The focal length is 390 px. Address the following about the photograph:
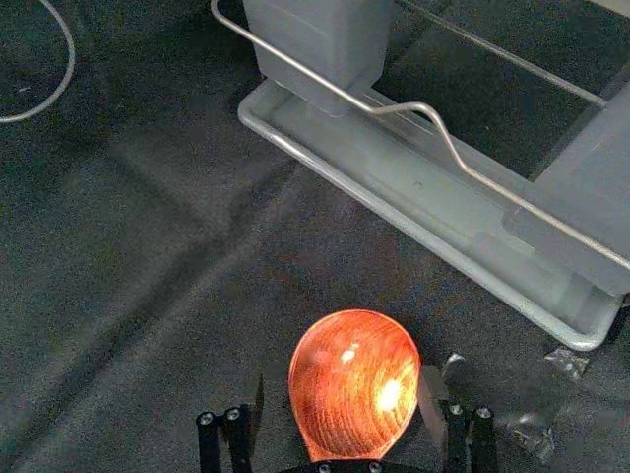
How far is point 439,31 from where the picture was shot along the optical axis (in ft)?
0.927

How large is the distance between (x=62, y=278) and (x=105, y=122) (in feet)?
0.350

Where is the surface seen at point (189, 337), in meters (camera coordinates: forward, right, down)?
(0.210, -0.068, 0.054)

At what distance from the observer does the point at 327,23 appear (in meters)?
0.155

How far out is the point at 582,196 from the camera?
13.7 cm

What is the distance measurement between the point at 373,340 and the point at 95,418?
14.7 centimetres

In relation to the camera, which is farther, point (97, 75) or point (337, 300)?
point (97, 75)

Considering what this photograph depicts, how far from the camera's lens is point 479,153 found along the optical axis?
231 mm

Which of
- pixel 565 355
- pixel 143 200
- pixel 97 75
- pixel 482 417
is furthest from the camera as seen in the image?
pixel 97 75

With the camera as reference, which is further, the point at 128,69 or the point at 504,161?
the point at 128,69

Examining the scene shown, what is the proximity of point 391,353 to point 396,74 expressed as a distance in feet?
0.629

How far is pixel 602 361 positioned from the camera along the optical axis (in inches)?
7.68

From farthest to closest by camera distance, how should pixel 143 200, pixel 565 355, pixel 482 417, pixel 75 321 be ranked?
pixel 143 200 > pixel 75 321 > pixel 565 355 > pixel 482 417

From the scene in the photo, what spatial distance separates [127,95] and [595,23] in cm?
34.1

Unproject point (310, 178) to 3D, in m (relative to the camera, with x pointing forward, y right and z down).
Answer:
(0.239, -0.002, -0.036)

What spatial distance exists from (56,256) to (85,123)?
9.3 cm

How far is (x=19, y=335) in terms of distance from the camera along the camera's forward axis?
0.701ft

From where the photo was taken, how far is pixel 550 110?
0.842 ft

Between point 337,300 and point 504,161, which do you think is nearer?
point 337,300

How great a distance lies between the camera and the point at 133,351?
0.208m

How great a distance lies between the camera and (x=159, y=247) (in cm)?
22.8

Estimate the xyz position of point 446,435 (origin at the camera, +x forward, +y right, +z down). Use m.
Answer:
(0.127, 0.044, 0.065)

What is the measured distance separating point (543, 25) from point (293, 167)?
22.0 cm
